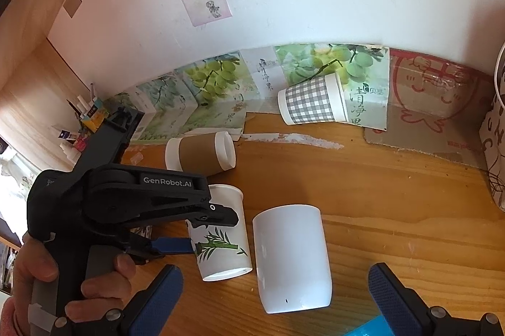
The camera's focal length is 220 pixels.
Q1. Depth to the white cup located at (294, 272), please. Answer in cm. Number only.
A1. 16.4

Q2. Measure the width of the white cup located at (294, 272) from the image. Answer in cm. Number only.
A2. 6.1

